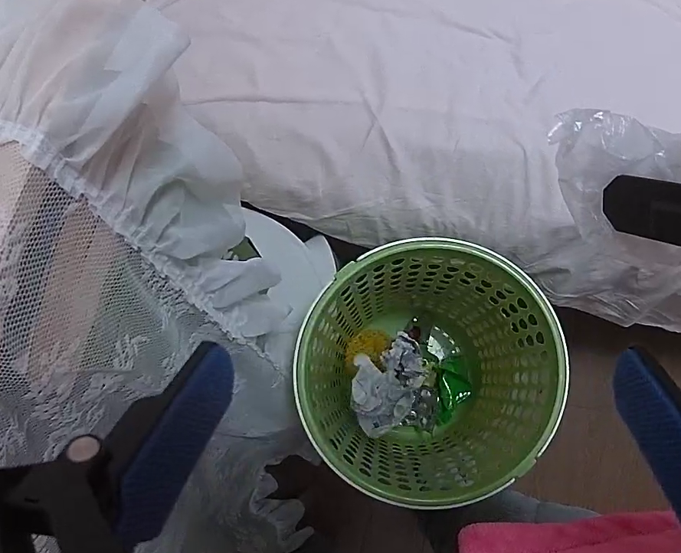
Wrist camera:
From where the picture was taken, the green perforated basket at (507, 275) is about 44 centimetres away.
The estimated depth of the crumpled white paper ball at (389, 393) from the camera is 63 centimetres.
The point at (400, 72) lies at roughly 53 centimetres from the camera.
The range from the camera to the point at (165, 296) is 29 centimetres.
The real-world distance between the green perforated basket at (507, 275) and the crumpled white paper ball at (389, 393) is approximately 27 centimetres.
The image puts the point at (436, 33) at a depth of 54 centimetres.
